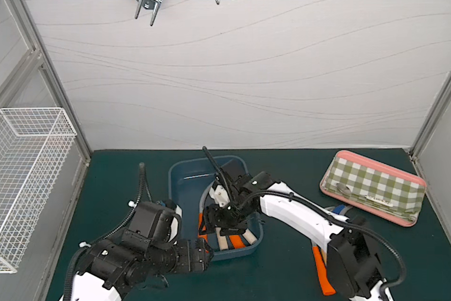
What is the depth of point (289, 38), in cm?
95.1
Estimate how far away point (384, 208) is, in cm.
108.5
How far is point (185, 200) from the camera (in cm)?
109.1
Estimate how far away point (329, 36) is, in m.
0.954
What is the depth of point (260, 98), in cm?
110.4
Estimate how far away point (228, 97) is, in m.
1.111
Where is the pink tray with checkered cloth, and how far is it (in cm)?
(377, 187), 113.2 cm
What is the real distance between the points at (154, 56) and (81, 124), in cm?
37.5
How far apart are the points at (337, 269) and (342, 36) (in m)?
0.660
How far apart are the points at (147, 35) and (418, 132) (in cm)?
95.3
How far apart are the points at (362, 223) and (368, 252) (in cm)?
5.3
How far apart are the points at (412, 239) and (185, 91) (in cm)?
83.0
